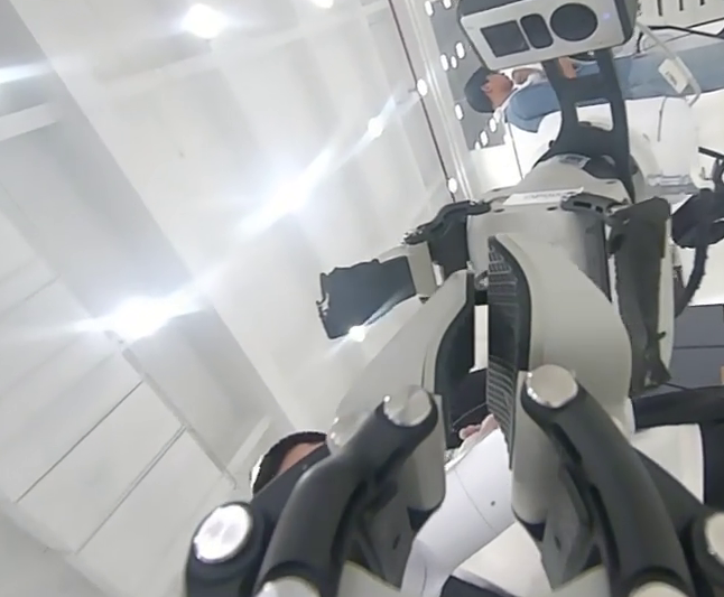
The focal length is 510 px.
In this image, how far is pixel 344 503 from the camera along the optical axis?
7.6 cm

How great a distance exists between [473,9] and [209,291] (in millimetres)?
3802

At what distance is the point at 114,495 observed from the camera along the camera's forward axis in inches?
134.40

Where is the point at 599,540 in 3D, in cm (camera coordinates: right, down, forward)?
(3.4, 3.5, 6.7)

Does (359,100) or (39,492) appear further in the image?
(359,100)

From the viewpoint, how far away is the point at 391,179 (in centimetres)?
549.3

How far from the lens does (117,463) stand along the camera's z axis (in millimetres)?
3429

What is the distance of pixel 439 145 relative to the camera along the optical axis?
6034mm

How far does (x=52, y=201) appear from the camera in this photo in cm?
329.3

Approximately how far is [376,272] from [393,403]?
0.424 ft

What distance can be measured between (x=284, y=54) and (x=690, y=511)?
4917mm

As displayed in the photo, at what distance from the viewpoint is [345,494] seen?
7.7 centimetres

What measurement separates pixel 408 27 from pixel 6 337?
188.06 inches

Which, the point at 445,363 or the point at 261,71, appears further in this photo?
the point at 261,71

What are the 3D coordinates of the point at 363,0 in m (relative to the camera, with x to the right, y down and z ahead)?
(0.059, -3.183, 5.229)

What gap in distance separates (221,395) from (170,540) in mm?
942

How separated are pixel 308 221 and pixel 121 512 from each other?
2434 mm

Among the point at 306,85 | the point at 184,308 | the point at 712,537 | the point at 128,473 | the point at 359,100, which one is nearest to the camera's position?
the point at 712,537

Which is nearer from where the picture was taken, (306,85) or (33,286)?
(33,286)

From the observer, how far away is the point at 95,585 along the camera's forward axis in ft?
10.925

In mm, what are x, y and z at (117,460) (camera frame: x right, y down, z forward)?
(-1357, 934, 3430)

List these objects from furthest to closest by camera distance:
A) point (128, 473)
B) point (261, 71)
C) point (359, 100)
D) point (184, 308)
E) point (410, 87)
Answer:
1. point (410, 87)
2. point (359, 100)
3. point (261, 71)
4. point (184, 308)
5. point (128, 473)

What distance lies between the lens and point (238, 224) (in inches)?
159.22
